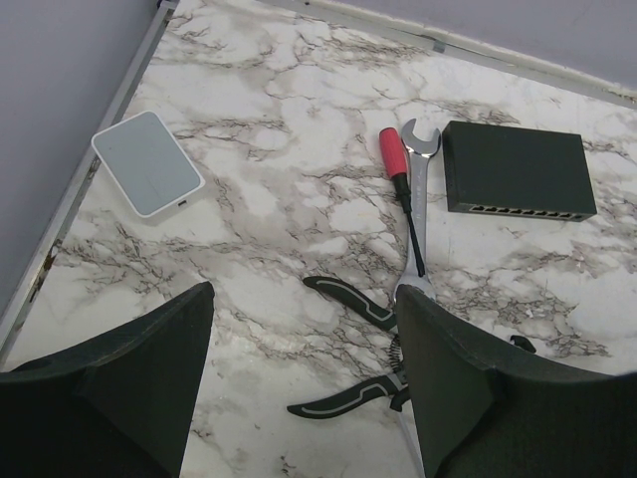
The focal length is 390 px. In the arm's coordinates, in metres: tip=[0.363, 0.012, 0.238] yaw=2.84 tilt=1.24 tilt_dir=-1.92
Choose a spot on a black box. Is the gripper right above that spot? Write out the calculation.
Black box: pixel (512, 171)
Going straight down, the gripper lands at: (280, 349)
Error right in the picture ≈ 0.238 m
Error up in the picture ≈ 0.183 m
Picture right, in the arm's axes = (cos(yaw), sin(yaw)) = (cos(2.84), sin(2.84)) = (-0.955, 0.297)
Picture up, in the arm's axes = (-sin(yaw), cos(yaw)) = (-0.297, -0.955)
Move = error right × picture right + error up × picture up = 0.238 × (-0.955, 0.297) + 0.183 × (-0.297, -0.955) = (-0.282, -0.104) m
New position = tip + move = (0.363, 0.012) + (-0.282, -0.104) = (0.081, -0.092) m
Distance to move = √((-0.282)² + (-0.104)²) = 0.301 m
Lined up (within 0.02 m)? 0.301 ≥ 0.02, so no
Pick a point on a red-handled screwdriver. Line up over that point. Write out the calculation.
Red-handled screwdriver: pixel (392, 149)
Going straight down, the gripper lands at: (280, 349)
Error right in the picture ≈ 0.111 m
Error up in the picture ≈ 0.206 m
Picture right, in the arm's axes = (cos(yaw), sin(yaw)) = (cos(2.84), sin(2.84)) = (-0.955, 0.297)
Picture up, in the arm's axes = (-sin(yaw), cos(yaw)) = (-0.297, -0.955)
Move = error right × picture right + error up × picture up = 0.111 × (-0.955, 0.297) + 0.206 × (-0.297, -0.955) = (-0.167, -0.164) m
New position = tip + move = (0.363, 0.012) + (-0.167, -0.164) = (0.196, -0.152) m
Distance to move = √((-0.167)² + (-0.164)²) = 0.234 m
Lined up before the move (within 0.02 m)? 0.234 ≥ 0.02, so no
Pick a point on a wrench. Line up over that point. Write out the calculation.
Wrench: pixel (421, 149)
Going straight down, the gripper lands at: (280, 349)
Error right in the picture ≈ 0.147 m
Error up in the picture ≈ 0.214 m
Picture right, in the arm's axes = (cos(yaw), sin(yaw)) = (cos(2.84), sin(2.84)) = (-0.955, 0.297)
Picture up, in the arm's axes = (-sin(yaw), cos(yaw)) = (-0.297, -0.955)
Move = error right × picture right + error up × picture up = 0.147 × (-0.955, 0.297) + 0.214 × (-0.297, -0.955) = (-0.204, -0.161) m
New position = tip + move = (0.363, 0.012) + (-0.204, -0.161) = (0.159, -0.149) m
Distance to move = √((-0.204)² + (-0.161)²) = 0.260 m
Lined up before the move (within 0.02 m)? 0.260 ≥ 0.02, so no
